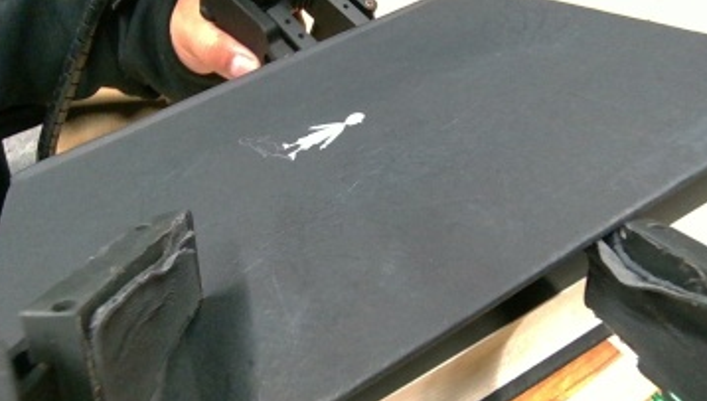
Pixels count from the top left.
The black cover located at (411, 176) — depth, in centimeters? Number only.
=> 11.5
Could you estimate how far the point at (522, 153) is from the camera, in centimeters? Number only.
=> 11.0
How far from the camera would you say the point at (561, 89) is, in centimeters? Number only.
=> 13.3
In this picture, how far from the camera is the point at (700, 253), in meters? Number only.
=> 0.069
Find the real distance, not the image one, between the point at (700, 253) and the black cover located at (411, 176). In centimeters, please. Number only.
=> 6.3
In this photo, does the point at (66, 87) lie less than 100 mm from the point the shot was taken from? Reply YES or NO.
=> NO
